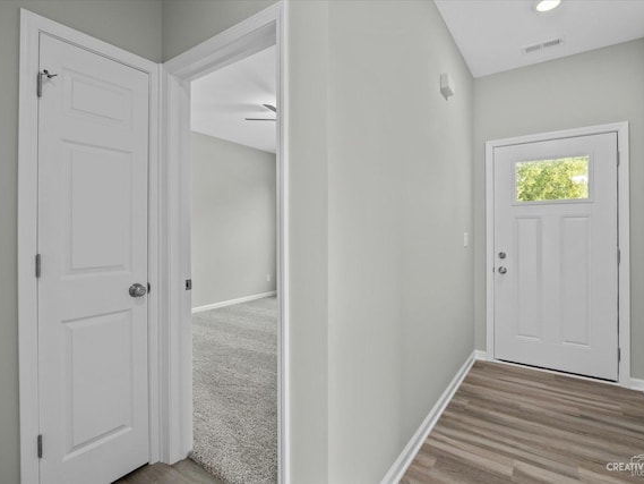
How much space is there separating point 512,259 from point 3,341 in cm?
352

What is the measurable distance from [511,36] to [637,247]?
1.92 m

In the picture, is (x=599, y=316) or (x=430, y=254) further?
(x=599, y=316)

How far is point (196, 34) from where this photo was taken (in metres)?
1.73

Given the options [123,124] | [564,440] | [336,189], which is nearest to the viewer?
[336,189]

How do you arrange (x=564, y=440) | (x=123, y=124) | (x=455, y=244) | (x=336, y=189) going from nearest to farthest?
(x=336, y=189) → (x=123, y=124) → (x=564, y=440) → (x=455, y=244)

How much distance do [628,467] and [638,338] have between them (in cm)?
134

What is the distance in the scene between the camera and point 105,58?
1.66 meters

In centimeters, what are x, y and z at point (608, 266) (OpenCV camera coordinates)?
(234, 20, 282)

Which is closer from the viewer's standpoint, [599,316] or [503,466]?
[503,466]

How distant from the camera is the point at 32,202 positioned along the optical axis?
4.71 ft

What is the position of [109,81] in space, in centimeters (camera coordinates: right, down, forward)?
(-101, -76, 167)

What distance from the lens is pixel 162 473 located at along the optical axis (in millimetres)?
1780

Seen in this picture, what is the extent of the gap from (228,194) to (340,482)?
5435 mm

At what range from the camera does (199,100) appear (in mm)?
4194

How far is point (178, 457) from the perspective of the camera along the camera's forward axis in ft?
6.14

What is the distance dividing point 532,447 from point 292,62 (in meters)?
2.37

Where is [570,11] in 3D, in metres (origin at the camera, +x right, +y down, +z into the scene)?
(1.73, -1.60, 2.41)

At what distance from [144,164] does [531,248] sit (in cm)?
312

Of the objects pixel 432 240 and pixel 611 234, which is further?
pixel 611 234

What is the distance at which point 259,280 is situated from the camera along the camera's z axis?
6824 millimetres

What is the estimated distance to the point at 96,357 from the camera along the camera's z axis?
5.44ft

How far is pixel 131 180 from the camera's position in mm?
1764
